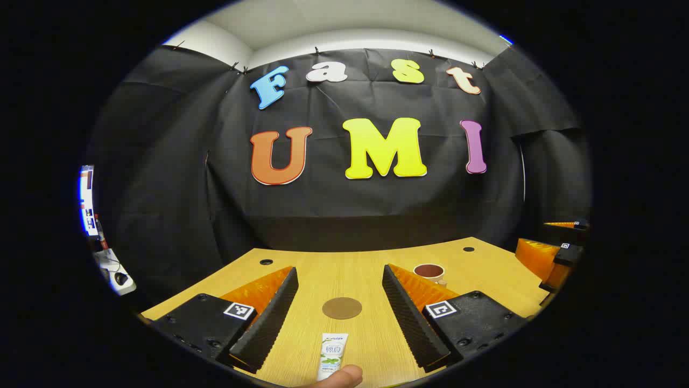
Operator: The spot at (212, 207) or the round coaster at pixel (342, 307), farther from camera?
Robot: the spot at (212, 207)
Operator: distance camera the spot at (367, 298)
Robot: 352 millimetres
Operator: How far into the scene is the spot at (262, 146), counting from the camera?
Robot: 670 millimetres
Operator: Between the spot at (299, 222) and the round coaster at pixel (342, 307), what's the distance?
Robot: 423 millimetres
